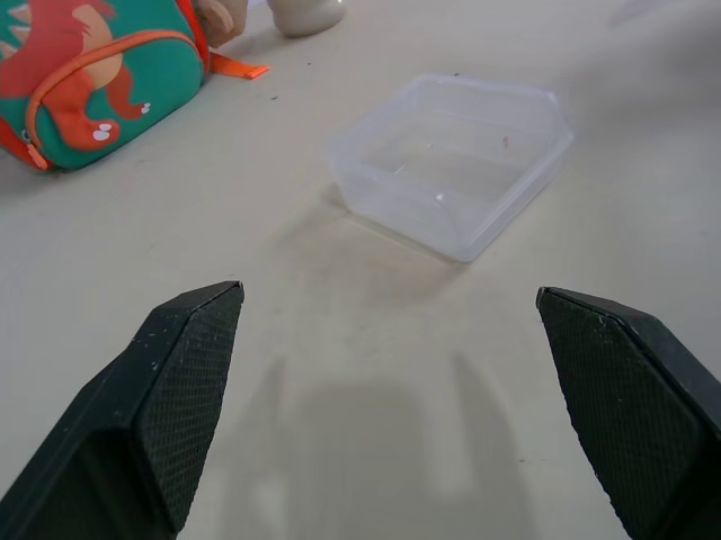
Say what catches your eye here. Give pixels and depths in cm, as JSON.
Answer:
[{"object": "box", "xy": [452, 156], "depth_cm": 27.9}]

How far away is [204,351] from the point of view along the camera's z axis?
78mm

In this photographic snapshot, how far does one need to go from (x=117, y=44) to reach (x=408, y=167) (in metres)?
0.304

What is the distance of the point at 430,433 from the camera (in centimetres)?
15.9

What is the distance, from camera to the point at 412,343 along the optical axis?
0.189 metres

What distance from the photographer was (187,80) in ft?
1.524

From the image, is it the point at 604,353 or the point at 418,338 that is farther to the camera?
the point at 418,338

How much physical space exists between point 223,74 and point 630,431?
0.565 m

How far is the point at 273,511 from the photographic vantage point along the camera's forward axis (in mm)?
152

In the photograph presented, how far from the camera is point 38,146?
0.391 meters

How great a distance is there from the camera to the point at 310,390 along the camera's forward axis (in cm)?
18.5

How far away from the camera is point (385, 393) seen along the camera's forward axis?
17.5 cm

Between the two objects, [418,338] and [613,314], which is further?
[418,338]

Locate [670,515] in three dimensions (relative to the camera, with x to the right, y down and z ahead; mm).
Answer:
(43, 34, 61)

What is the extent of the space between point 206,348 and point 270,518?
0.332ft

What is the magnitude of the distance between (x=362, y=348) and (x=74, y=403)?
141 millimetres

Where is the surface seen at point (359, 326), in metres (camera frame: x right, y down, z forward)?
(0.000, 0.025, 0.204)

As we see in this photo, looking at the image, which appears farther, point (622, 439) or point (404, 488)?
point (404, 488)
